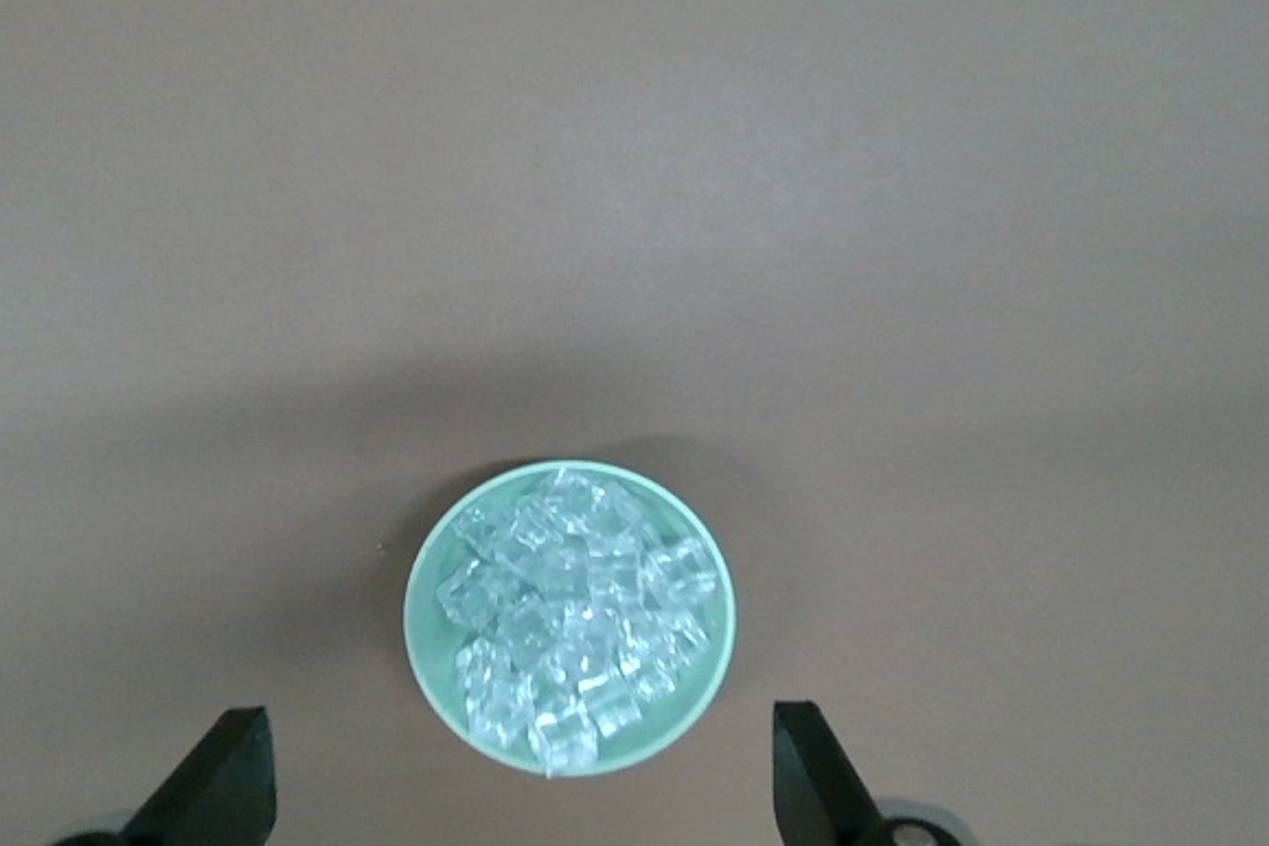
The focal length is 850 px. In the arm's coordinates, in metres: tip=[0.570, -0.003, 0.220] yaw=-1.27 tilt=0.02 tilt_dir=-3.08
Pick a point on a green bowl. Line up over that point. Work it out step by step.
Green bowl: at (430, 638)
Going straight down, the gripper lands at: (550, 498)
Error right in the picture: about -0.050 m
Error up in the picture: about -0.057 m
Picture right, in the arm's axes = (cos(yaw), sin(yaw)) = (cos(-1.27), sin(-1.27)) = (0.296, -0.955)
Picture up, in the arm's axes = (-sin(yaw), cos(yaw)) = (0.955, 0.296)
Move = error right * picture right + error up * picture up = -0.050 * (0.296, -0.955) + (-0.057) * (0.955, 0.296) = (-0.069, 0.031) m
Goal = tip + move = (0.570, -0.003) + (-0.069, 0.031) = (0.501, 0.028) m
Length of the move = sqrt((-0.069)^2 + 0.031^2) = 0.076 m
Lined up before moving (within 0.02 m)? 0.076 >= 0.02, so no
